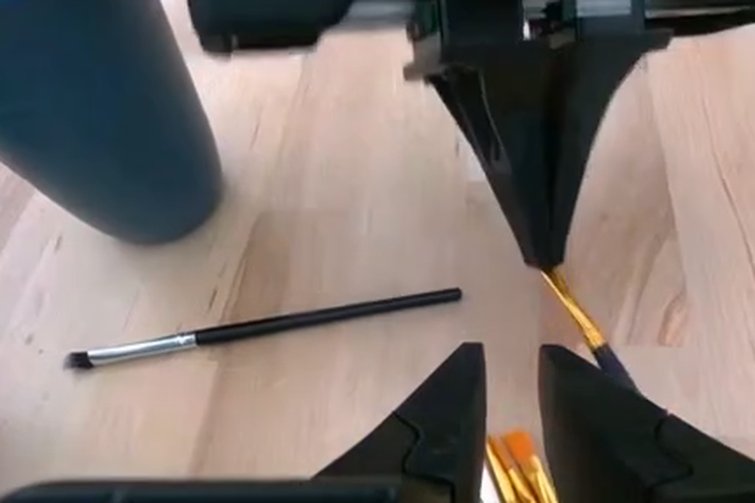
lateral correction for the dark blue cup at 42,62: left
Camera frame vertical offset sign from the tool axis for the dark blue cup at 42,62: up
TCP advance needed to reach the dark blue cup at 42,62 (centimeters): 7.6
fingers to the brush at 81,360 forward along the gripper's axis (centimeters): 9.8
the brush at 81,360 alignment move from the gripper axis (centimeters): left by 15.9, down by 5.1
